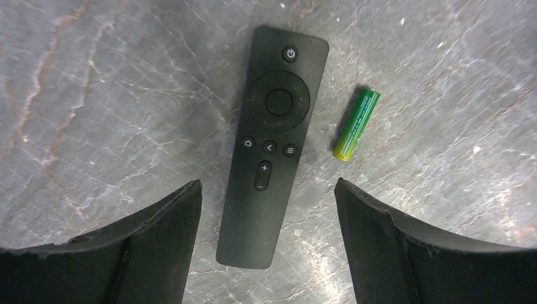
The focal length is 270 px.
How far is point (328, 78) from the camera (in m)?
0.15
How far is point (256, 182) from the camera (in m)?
0.16
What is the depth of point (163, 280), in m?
0.10
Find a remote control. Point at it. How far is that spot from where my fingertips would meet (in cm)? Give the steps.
Where the fingertips would meet: at (268, 188), depth ≈ 14.9 cm
Remote control: at (289, 54), depth ≈ 13.2 cm
Forward = object depth − fingertip depth = 13.2 − 14.9 = -1.7 cm
Right of the fingertips ≈ 1.0 cm
Down from the fingertips ≈ -6.7 cm
Total distance = √(forward² + right² + down²) = √((-1.7)² + 1.0² + (-6.7)²) = 7.0 cm
